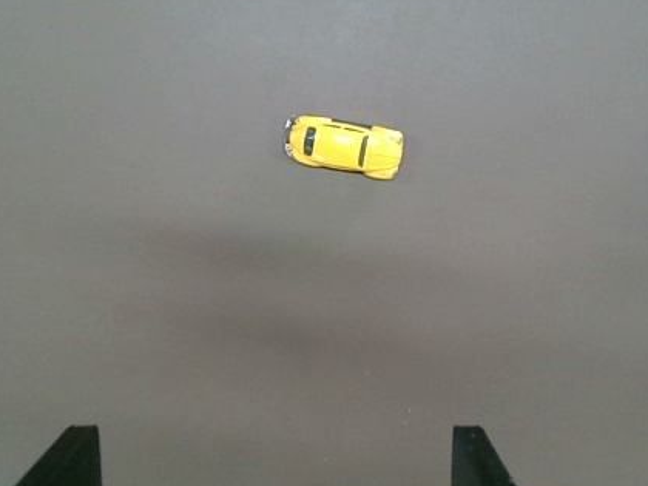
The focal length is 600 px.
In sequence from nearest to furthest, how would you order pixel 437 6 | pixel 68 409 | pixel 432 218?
pixel 437 6
pixel 432 218
pixel 68 409

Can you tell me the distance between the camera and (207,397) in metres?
0.636

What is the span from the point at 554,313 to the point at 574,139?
17.6cm

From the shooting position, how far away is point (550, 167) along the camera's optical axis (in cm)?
57.9

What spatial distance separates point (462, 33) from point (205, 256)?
329mm

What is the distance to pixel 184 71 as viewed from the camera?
561mm

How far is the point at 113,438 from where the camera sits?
2.129 ft

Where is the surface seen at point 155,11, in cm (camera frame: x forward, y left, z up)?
(54.8, 15.9, 21.8)

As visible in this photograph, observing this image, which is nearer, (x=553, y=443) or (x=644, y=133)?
(x=644, y=133)

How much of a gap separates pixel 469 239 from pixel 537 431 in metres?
0.222

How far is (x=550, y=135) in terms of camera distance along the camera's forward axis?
57.2 cm

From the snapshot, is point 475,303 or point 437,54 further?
point 475,303

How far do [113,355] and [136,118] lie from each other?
24.8cm

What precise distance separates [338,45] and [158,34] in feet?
0.561

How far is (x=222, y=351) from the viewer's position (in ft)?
2.049

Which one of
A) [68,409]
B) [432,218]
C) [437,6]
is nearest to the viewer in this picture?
[437,6]

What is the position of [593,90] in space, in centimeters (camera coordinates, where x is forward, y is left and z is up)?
(56.2, -25.6, 14.5)

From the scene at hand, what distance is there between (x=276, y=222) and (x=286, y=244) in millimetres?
24

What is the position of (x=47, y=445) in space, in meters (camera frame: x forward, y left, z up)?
(0.652, 0.300, -0.219)

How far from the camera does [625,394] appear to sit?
63.1 cm

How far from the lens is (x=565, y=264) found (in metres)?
0.601

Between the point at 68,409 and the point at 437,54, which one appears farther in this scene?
the point at 68,409

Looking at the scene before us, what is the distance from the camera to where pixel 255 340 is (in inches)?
24.47
